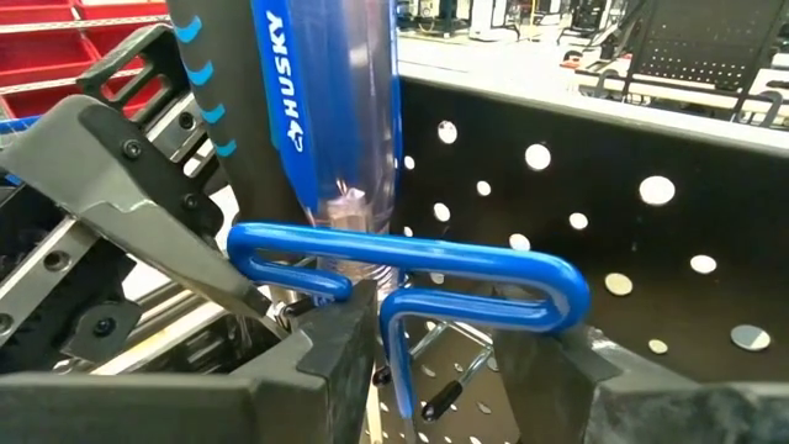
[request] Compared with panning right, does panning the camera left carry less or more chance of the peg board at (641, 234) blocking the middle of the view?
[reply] less
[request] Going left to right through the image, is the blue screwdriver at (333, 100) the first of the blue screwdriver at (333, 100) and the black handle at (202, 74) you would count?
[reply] no
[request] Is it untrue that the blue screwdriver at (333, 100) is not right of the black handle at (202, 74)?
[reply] yes
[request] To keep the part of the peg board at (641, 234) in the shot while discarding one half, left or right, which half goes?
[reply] left
